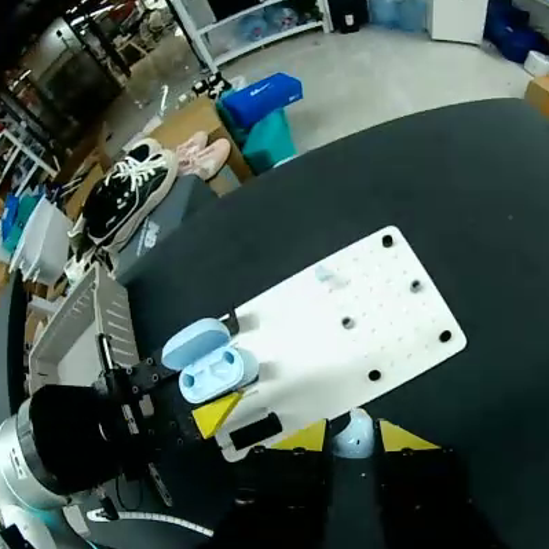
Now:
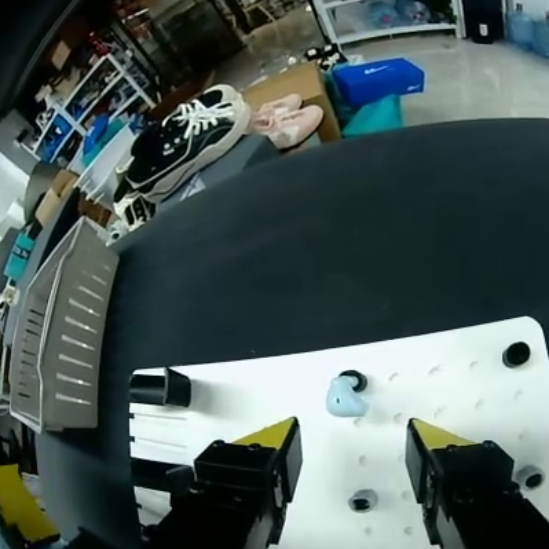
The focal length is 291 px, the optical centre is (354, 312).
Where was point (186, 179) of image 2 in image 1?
[139, 225]
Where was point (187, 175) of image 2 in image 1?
[139, 221]
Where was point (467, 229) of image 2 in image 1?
[352, 198]
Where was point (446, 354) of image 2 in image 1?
[357, 251]
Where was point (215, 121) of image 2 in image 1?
[153, 172]
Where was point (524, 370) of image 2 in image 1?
[393, 246]
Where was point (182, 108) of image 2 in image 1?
[117, 166]
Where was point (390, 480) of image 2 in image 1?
[354, 311]
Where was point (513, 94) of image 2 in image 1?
[383, 74]
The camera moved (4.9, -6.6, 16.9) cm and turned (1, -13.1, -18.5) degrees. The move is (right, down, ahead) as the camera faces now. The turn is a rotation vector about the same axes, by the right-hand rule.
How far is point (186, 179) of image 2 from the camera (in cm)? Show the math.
In image 1: (139, 225)
Lens distortion: too large to triangulate
Depth ≈ 49.0 cm
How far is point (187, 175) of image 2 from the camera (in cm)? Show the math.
In image 1: (139, 221)
Lens distortion: too large to triangulate
Depth ≈ 48.3 cm
